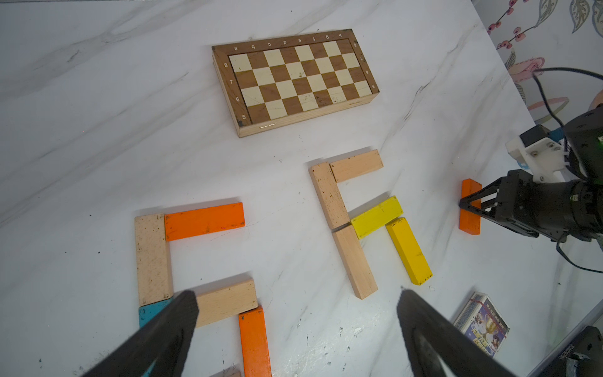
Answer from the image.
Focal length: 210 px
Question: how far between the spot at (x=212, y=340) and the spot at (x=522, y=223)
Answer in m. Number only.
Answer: 0.405

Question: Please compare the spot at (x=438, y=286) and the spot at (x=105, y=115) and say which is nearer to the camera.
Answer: spot at (x=105, y=115)

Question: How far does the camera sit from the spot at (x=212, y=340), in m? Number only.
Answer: 0.242

